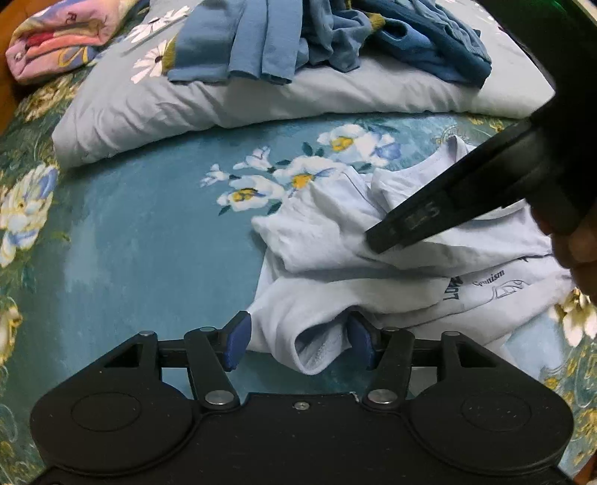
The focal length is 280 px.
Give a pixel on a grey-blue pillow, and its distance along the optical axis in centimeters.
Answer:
(223, 100), 29.4 centimeters

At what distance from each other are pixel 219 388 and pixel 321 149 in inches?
12.02

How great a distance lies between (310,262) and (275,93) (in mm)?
223

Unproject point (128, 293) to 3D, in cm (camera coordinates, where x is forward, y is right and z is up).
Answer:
(24.4, -18.0, -4.5)

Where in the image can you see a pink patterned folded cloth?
(60,37)

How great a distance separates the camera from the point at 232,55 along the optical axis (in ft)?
0.769

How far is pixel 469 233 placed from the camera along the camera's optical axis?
0.224 m

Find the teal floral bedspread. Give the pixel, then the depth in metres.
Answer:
(149, 243), 0.268 metres

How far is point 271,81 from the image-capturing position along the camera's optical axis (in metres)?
0.264

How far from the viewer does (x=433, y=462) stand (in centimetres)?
3.7

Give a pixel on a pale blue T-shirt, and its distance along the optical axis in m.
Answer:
(410, 257), 0.194 m

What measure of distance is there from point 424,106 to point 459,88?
80mm

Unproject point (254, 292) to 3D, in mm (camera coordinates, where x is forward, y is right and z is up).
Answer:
(248, -44, -40)

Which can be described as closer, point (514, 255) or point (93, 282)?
point (514, 255)

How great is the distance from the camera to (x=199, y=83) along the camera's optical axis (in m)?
0.281

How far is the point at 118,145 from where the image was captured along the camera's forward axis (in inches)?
11.24

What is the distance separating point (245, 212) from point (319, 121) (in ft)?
0.536

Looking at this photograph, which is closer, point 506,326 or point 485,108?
point 506,326

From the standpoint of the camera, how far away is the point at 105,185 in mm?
299

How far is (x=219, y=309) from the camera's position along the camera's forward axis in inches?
9.47

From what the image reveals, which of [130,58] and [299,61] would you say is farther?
[130,58]
